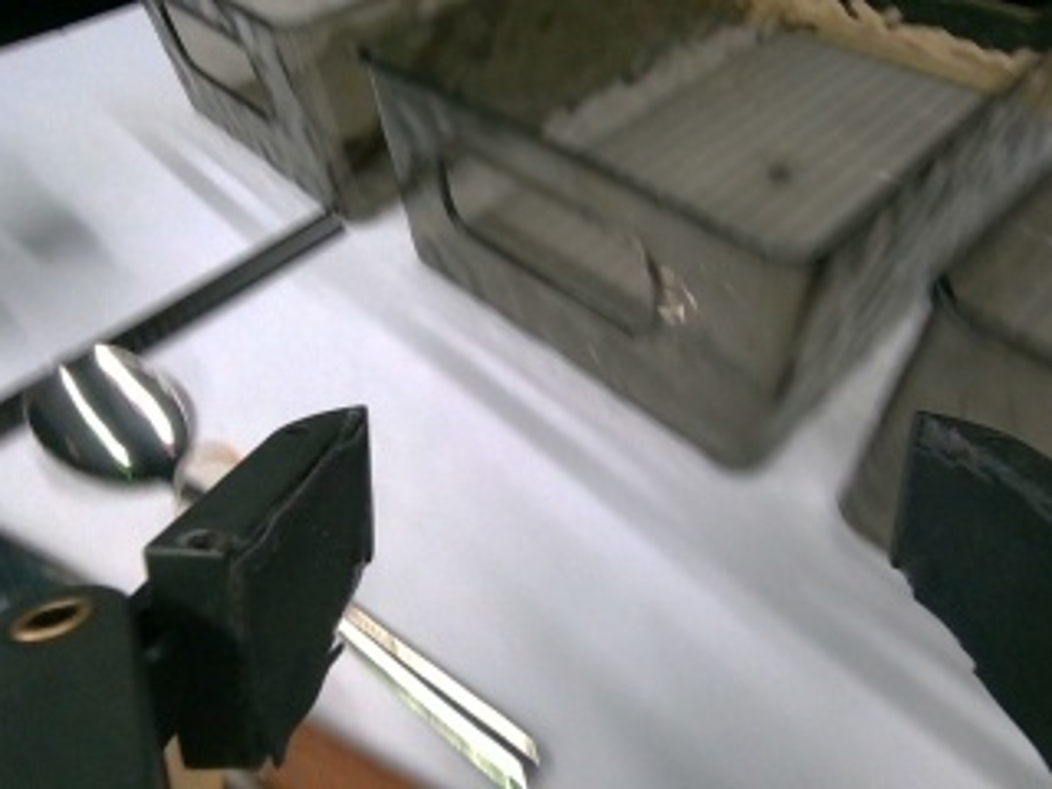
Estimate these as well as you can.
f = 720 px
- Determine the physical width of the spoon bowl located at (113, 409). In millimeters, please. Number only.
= 44
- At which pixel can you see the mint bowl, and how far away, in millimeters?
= No mint bowl visible
